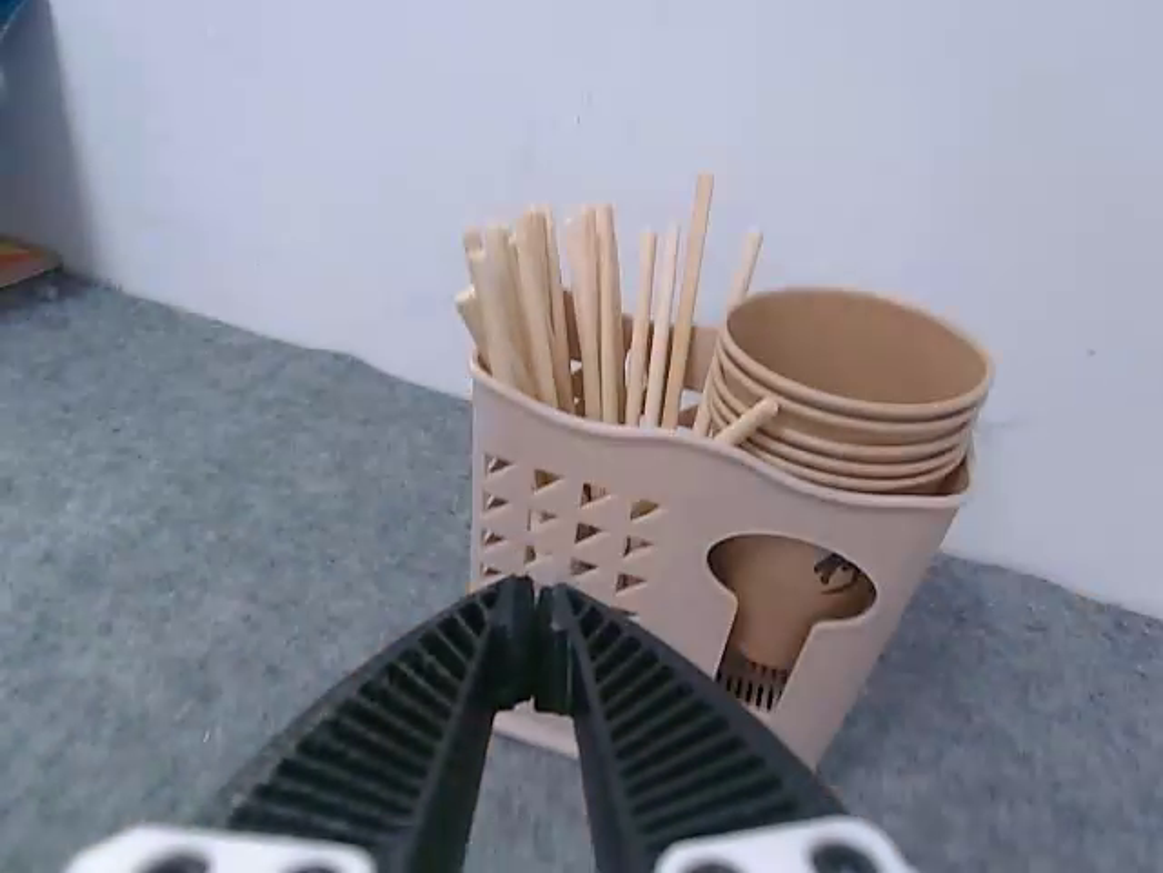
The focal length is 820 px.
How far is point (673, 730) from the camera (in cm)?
9.3
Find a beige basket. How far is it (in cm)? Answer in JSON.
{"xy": [680, 491], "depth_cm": 21.9}
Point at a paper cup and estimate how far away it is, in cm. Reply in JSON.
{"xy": [849, 353], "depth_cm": 25.2}
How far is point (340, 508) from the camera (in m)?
0.381
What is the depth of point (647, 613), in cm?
25.3
